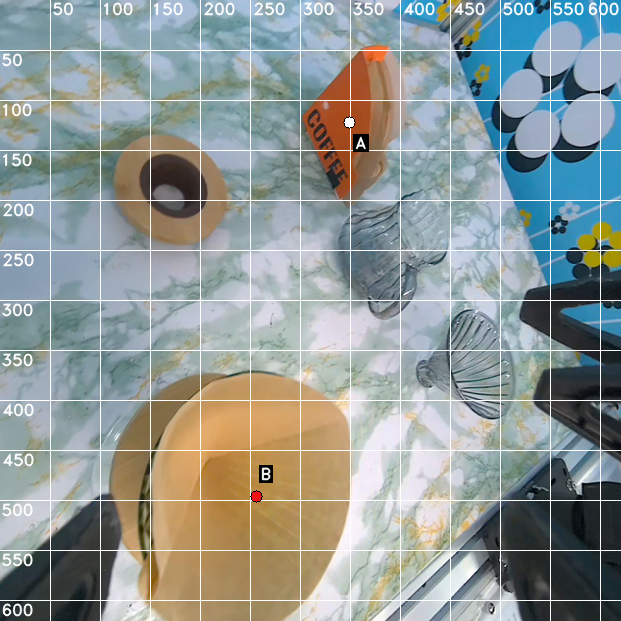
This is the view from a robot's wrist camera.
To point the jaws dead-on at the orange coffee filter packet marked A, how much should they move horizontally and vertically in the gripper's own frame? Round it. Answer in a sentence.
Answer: Move 5 cm to the right and 4 cm up to align with the orange coffee filter packet marked A.
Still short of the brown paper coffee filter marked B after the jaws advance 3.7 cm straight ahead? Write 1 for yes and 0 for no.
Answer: 1
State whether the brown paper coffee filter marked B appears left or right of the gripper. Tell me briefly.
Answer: Easy: left.
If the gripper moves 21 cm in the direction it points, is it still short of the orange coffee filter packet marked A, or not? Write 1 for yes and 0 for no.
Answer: 1
